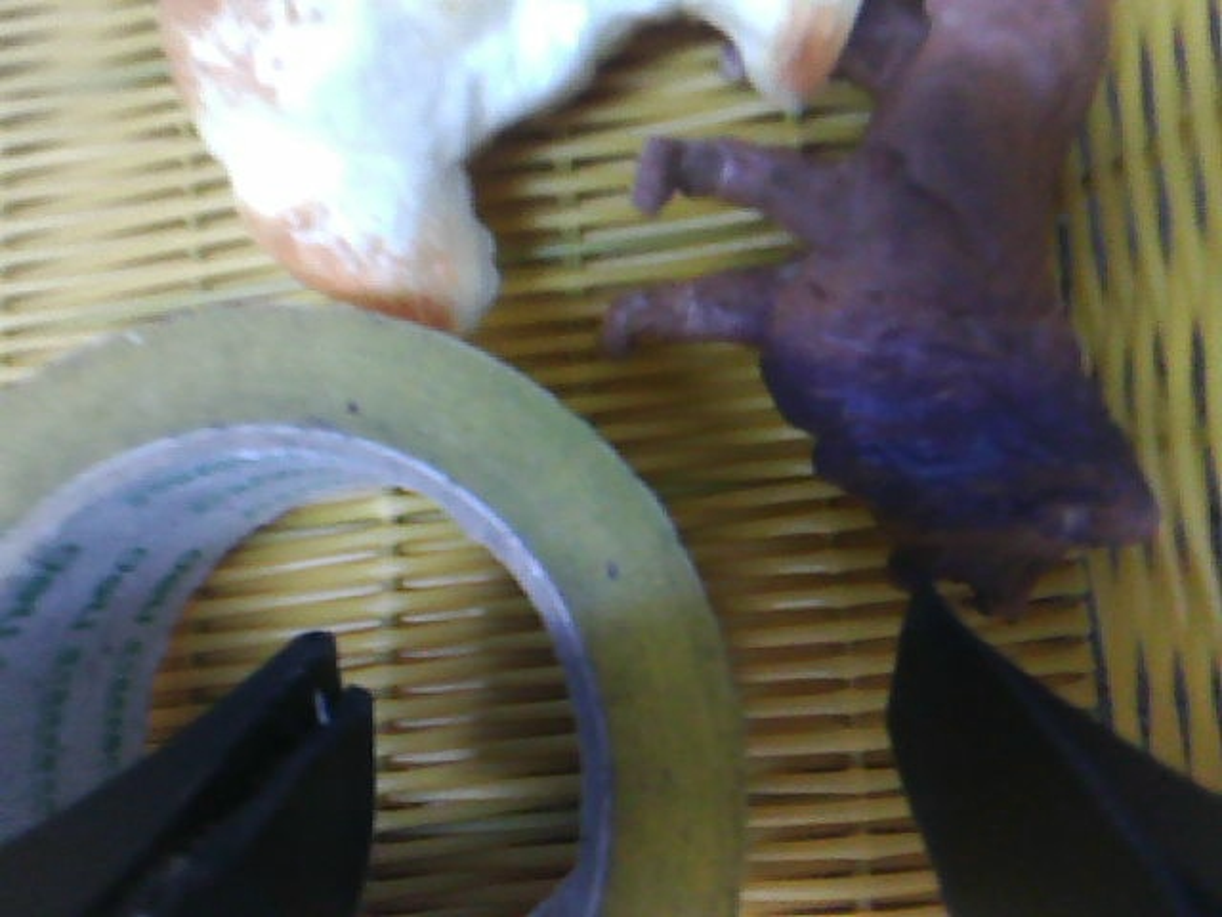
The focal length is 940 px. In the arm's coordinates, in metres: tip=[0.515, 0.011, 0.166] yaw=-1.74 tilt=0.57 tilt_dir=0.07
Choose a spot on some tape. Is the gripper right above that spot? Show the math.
Tape: pixel (172, 438)
Spot straight below the gripper: (629, 694)
Offset right in the image ≈ -0.050 m
Offset up in the image ≈ 0.032 m
Image right, in the arm's axes = (cos(yaw), sin(yaw)) = (cos(-1.74), sin(-1.74)) = (-0.168, -0.986)
Image up, in the arm's axes = (-sin(yaw), cos(yaw)) = (0.986, -0.168)
Move = offset right × image right + offset up × image up = -0.050 × (-0.168, -0.986) + 0.032 × (0.986, -0.168) = (0.040, 0.044) m
Target = tip + move = (0.515, 0.011) + (0.040, 0.044) = (0.555, 0.055) m
Length of the move = √(0.040² + 0.044²) = 0.059 m
Lined up (within 0.02 m)? 0.059 ≥ 0.02, so no
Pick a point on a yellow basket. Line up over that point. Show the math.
Yellow basket: pixel (121, 234)
Spot straight below the gripper: (629, 694)
Offset right in the image ≈ -0.093 m
Offset up in the image ≈ 0.080 m
Image right, in the arm's axes = (cos(yaw), sin(yaw)) = (cos(-1.74), sin(-1.74)) = (-0.168, -0.986)
Image up, in the arm's axes = (-sin(yaw), cos(yaw)) = (0.986, -0.168)
Move = offset right × image right + offset up × image up = -0.093 × (-0.168, -0.986) + 0.080 × (0.986, -0.168) = (0.095, 0.078) m
Target = tip + move = (0.515, 0.011) + (0.095, 0.078) = (0.610, 0.089) m
Length of the move = √(0.095² + 0.078²) = 0.123 m
Lined up before the move (within 0.02 m)? 0.123 ≥ 0.02, so no
